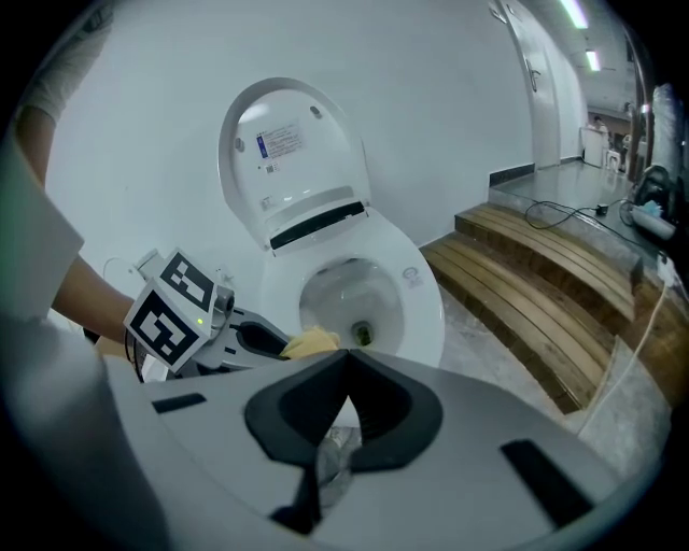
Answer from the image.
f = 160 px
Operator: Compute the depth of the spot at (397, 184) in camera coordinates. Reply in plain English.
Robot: The spot at (397, 184) sits about 671 millimeters away.
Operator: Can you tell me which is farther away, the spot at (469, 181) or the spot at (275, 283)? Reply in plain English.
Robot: The spot at (469, 181) is the more distant one.
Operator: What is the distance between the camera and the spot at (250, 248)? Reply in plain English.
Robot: Estimated at 620 millimeters.
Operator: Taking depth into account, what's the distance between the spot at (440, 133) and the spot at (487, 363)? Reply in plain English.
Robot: approx 1001 millimeters
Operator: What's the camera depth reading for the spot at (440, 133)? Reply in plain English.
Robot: About 572 millimeters.
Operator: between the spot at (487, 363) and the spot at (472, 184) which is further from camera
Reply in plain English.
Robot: The spot at (472, 184) is more distant.
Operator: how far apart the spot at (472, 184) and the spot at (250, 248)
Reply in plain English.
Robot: ~1245 millimeters
